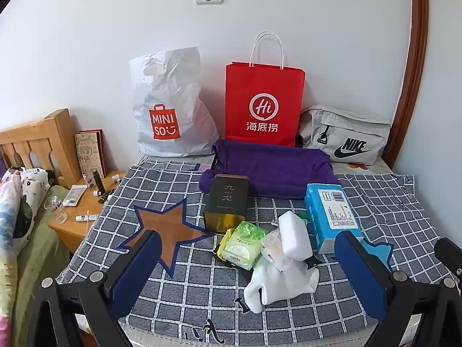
Question: At what distance from the camera does the purple cloth tray appear in cm? Digits only.
Answer: 60.1

Question: Could you estimate how far the Miniso plastic bag at column 168, row 111 is from the camera in cm? Digits only.
Answer: 49.3

Question: Estimate the distance between the camera and the red paper bag at column 264, row 104. (Unit: cm) Digits only.
Answer: 58.3

